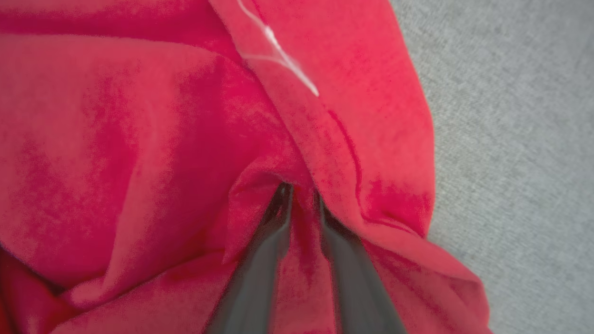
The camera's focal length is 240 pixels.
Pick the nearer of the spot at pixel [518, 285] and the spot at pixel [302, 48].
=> spot at pixel [302, 48]
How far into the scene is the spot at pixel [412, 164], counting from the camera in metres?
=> 0.08
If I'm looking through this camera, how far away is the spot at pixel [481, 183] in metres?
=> 0.09
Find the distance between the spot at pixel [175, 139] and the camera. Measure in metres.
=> 0.08
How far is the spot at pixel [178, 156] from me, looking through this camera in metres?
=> 0.08
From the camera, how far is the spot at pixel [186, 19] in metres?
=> 0.07
